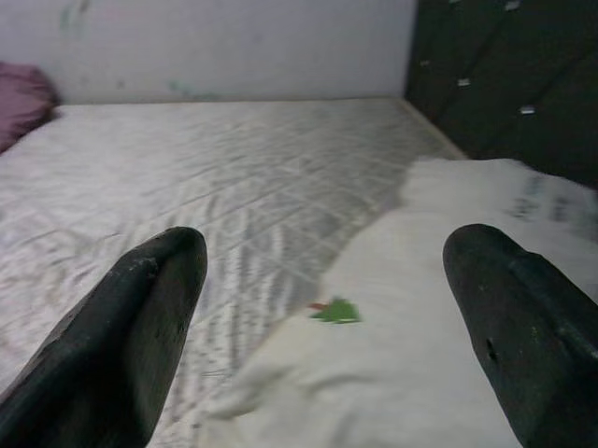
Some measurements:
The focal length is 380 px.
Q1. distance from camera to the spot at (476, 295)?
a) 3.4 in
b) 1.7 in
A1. a

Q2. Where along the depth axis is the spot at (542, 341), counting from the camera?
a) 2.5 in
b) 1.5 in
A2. a

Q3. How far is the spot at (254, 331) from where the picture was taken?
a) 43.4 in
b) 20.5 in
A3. b

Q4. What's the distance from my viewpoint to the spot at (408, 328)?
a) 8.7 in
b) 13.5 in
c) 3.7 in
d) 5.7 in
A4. b

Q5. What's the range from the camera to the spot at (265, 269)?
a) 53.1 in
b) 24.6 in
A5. b

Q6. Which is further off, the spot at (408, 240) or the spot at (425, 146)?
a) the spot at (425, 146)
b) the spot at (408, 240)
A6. a

